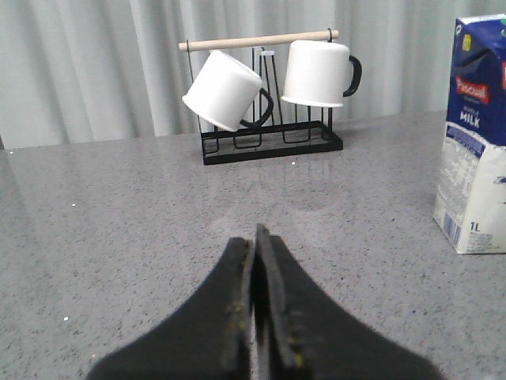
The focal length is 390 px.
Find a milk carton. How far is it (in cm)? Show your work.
Pixel: (470, 211)
Edges: (470, 17), (470, 252)
Apparent size = 252 − 17 = 235 px
Real size ≈ 20.5 cm
Depth = focal length × real size / apparent size = 390 × 20.5 / 235 = 34.0 cm
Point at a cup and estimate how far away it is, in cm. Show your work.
Pixel: (225, 87)
Edges: (214, 124), (250, 69)
Apparent size = √((250 − 214)² + (124 − 69)²) = 66 px
Real size ≈ 8.9 cm
Depth = focal length × real size / apparent size = 390 × 8.9 / 66 = 52.6 cm
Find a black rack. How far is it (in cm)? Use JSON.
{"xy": [310, 136], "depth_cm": 65.5}
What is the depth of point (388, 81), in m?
0.75
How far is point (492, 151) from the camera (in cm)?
31.4
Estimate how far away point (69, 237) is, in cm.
43.4
